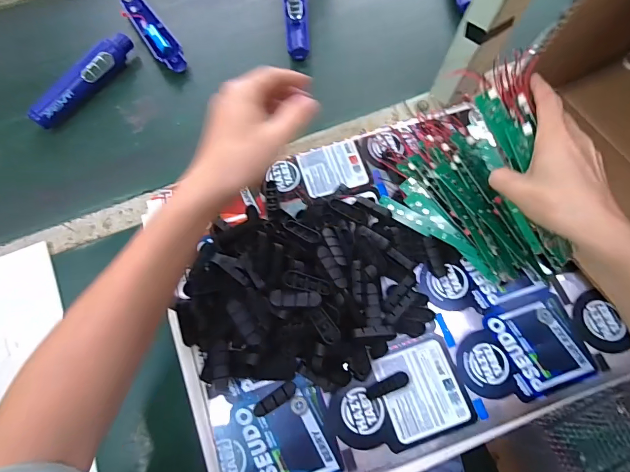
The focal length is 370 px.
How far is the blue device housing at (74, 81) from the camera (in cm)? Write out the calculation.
Edges: (35, 123), (130, 38)
True span: about 17.7 cm
Span in the image = sqrt((130 - 35)^2 + (123 - 38)^2) = 127 px
Depth = focal length * true span / span in the image = 370 * 17.7 / 127 = 51.6 cm
